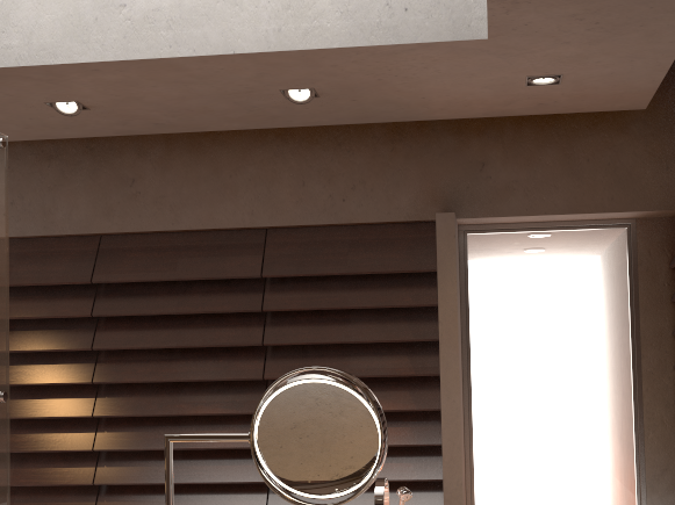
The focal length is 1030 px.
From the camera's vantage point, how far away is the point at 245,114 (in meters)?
5.34

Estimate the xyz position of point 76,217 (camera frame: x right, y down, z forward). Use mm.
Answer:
(-1503, -197, 6031)

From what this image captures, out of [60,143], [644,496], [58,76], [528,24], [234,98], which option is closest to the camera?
[528,24]

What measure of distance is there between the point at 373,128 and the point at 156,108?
49.7 inches

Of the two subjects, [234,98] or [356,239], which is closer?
[234,98]

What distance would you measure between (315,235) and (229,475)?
4.68 ft

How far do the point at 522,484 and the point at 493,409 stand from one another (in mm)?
457

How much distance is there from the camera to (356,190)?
580 centimetres

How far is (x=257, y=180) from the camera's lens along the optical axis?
5.89 metres

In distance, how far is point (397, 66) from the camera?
4.54 meters

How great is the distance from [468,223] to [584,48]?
174 centimetres

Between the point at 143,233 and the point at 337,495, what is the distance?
15.9 ft

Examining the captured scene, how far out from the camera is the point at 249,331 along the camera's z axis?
577cm

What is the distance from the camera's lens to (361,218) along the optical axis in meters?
5.78

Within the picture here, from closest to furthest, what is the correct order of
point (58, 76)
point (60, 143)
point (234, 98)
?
1. point (58, 76)
2. point (234, 98)
3. point (60, 143)

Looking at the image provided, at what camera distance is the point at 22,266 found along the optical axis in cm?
603

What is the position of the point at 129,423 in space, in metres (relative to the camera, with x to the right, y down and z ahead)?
(-1.18, 0.97, 5.86)

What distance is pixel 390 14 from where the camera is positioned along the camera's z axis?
13.9 feet

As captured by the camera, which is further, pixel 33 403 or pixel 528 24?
pixel 33 403

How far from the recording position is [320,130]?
231 inches

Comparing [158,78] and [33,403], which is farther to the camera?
[33,403]

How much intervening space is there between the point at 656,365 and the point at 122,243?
3.13m

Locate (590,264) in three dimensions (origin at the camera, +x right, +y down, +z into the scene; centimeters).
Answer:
(145, 7, 583)
